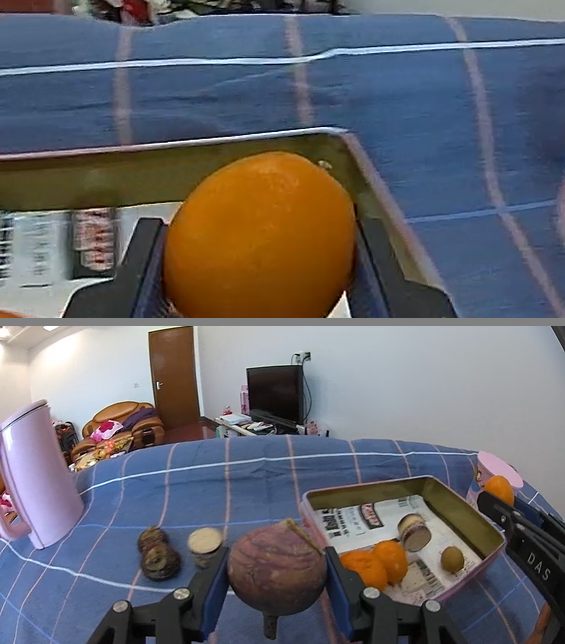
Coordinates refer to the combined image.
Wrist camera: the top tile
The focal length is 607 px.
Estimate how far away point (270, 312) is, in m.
0.100
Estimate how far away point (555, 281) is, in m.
0.223
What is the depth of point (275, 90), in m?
0.298
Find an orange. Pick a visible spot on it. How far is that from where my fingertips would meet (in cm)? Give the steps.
Where the fingertips would meet: at (259, 246), depth ≈ 12.9 cm
Orange: at (260, 250), depth ≈ 10.1 cm
Ahead = object depth - fingertip depth = 10.1 - 12.9 = -2.8 cm
Right of the fingertips ≈ 0.0 cm
Down from the fingertips ≈ -0.7 cm
Distance = sqrt(ahead^2 + right^2 + down^2) = sqrt((-2.8)^2 + 0.0^2 + (-0.7)^2) = 2.9 cm
